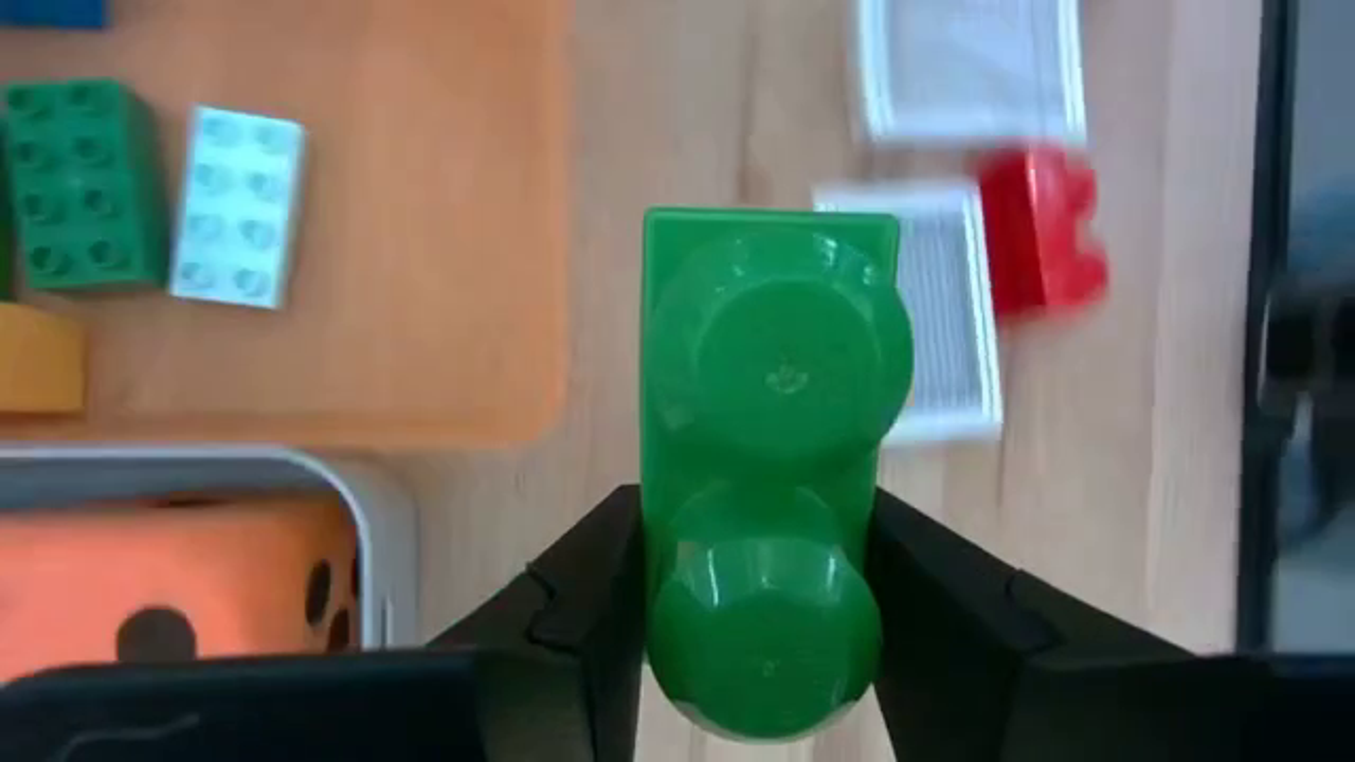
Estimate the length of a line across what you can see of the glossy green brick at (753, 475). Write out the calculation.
Physical span ~ 2.8 cm
Edges: (642, 475), (875, 475)
Span in pixels = 875 - 642 = 233 px
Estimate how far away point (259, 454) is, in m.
0.169
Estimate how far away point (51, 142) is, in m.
0.209
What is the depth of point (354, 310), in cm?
23.9
